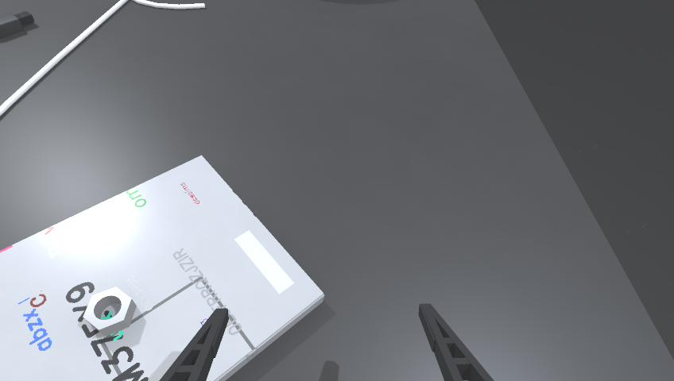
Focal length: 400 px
### Gripper aimed at the book at (166,272), within 4 cm?
No.

### If I wanted my jaws lined up with the nut at (102,304), how far would I slide sideways in cm? Answer in a sentence.
Relative to the jaws, the side-to-side position of the nut at (102,304) is 11.3 cm to the left.

### Tell me how much farther the gripper must advance to line up with the book at (166,272). Report lengths in cm. Answer in a sentence.
Only counting the approach direction, the book at (166,272) is forward of the fingertip plane by 5.6 cm.

### Are you pointing at the spot at pixel (218,299) closely enough that the miss is under 3 cm?
No.

### Camera view: the spot at pixel (3,63) left or right of the gripper? Answer in a sentence.
The lateral correction needed for the spot at pixel (3,63) is to the left.

### do i go right to grab the spot at pixel (383,269)?
Yes.

### Robot, how far forward along the tool axis is the nut at (102,304) from your fingertips in cm? Answer in a sentence.
In the gripper's forward direction, the gap from the tips to the nut at (102,304) measures 3.5 cm.

### How far forward until the jaws are level with the spot at pixel (218,299) in cm? Answer in a sentence.
Measured along the approach axis, the fingertips are short of the spot at pixel (218,299) by 4.6 cm.

